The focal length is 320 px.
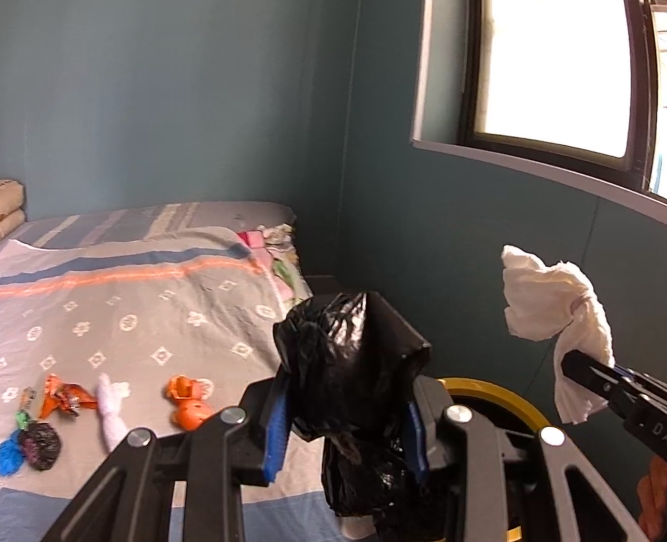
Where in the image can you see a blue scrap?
[10,458]

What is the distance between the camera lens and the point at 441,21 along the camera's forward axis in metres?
0.762

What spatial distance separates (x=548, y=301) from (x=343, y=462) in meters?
0.170

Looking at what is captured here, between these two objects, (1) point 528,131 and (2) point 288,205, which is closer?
(1) point 528,131

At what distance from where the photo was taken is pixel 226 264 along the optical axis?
2.680 feet

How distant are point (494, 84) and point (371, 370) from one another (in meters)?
1.019

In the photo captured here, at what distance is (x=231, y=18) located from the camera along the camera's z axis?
1.235 meters

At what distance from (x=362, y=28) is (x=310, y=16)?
29.4 cm

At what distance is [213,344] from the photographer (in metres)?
0.576

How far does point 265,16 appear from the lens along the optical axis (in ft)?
4.171

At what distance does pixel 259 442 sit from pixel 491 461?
0.056m

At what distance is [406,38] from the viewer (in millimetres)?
897

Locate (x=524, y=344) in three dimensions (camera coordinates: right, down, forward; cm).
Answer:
(35.6, 13.6, 50.7)

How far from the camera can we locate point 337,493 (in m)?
0.096

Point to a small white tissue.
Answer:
[111,406]

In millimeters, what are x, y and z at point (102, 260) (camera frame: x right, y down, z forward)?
(-699, -36, 781)

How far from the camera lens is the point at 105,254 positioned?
804mm

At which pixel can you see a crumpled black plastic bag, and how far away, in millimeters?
(344, 370), 90 millimeters

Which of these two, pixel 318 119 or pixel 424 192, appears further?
pixel 318 119

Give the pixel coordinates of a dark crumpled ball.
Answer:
(39,445)

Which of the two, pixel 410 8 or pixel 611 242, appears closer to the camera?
pixel 611 242
